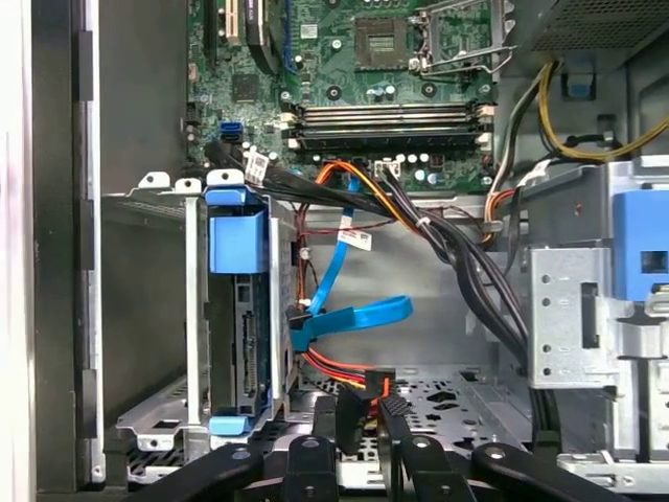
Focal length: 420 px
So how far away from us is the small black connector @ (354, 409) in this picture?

Approximately 15.6 centimetres

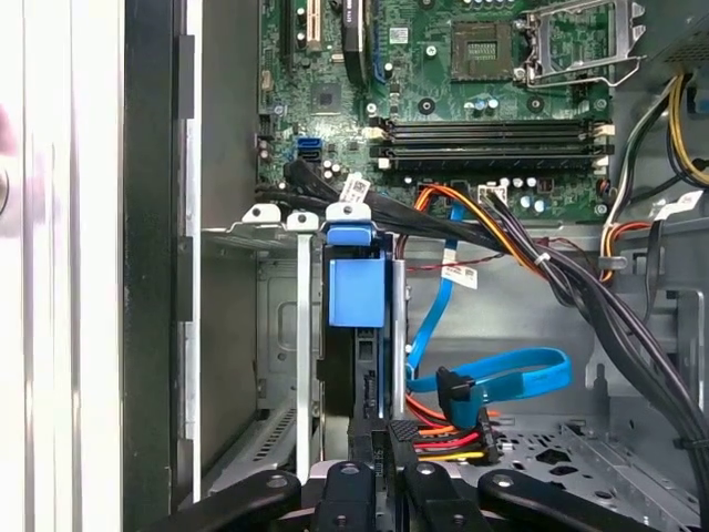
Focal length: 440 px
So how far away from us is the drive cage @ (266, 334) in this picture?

Approximately 32.8 centimetres

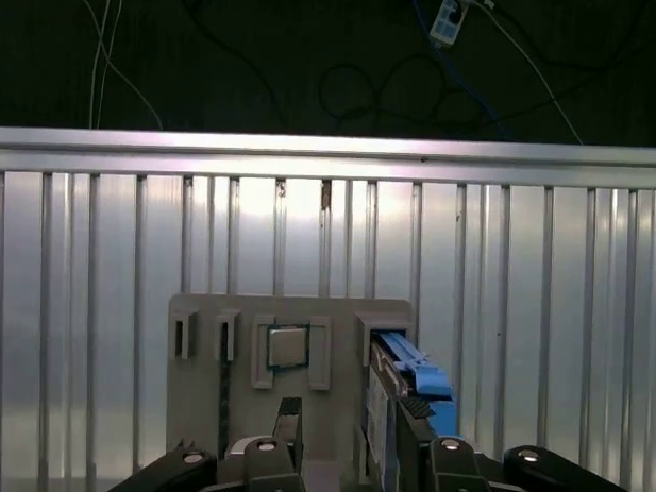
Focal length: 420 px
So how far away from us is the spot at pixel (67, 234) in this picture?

Approximately 36.1 centimetres

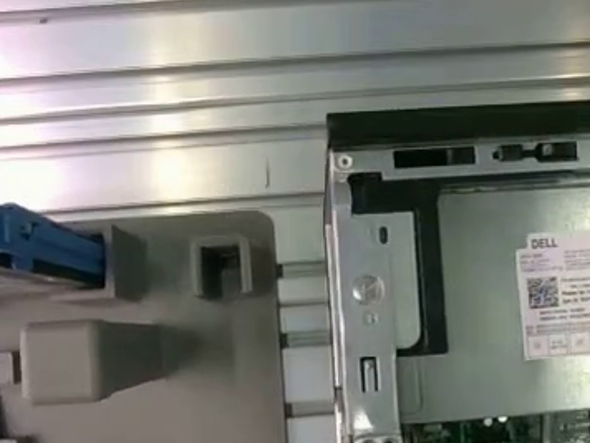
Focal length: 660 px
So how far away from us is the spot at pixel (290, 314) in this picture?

Approximately 37.6 centimetres

